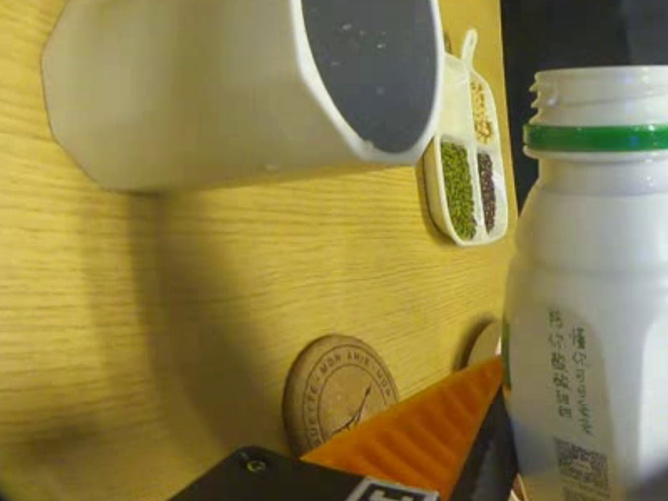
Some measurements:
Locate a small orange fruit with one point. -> I can't see the small orange fruit here.
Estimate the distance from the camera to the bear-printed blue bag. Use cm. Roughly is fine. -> I don't see a bear-printed blue bag.
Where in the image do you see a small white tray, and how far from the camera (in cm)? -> x=468, y=164, 39 centimeters
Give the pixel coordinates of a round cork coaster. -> x=339, y=391
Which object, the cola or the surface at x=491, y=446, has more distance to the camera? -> This photo doesn't show any cola.
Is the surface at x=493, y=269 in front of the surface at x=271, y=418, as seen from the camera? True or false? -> False
